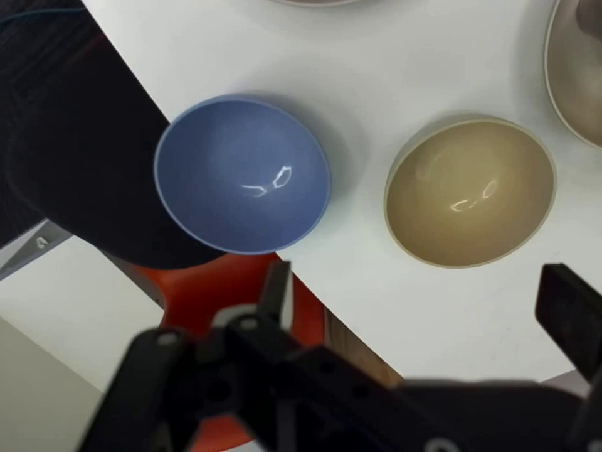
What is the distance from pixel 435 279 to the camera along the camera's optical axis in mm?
536

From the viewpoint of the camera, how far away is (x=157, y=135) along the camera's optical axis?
780 mm

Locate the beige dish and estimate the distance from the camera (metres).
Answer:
(596, 91), 0.406 metres

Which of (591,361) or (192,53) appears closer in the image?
(591,361)

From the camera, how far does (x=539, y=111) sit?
1.389 ft

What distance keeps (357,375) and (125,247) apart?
889 mm

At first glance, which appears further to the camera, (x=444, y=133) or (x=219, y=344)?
(x=444, y=133)

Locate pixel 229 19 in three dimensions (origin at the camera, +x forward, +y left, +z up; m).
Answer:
(0.401, 0.061, 0.178)

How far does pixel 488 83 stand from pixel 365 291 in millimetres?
269

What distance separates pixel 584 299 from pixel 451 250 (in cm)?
32.4

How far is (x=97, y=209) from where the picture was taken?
86.2 cm

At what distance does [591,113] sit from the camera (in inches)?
16.11

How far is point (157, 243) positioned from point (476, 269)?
60.9 centimetres

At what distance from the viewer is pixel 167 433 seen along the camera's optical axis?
0.084 m

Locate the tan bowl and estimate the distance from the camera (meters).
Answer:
(469, 194), 0.452 meters

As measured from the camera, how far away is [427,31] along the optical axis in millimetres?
394

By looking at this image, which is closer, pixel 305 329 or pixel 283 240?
pixel 283 240

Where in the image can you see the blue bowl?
[241, 176]

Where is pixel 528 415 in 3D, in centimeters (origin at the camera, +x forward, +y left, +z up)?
(8.4, -4.3, -3.6)

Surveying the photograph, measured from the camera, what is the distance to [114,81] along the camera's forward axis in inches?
28.84
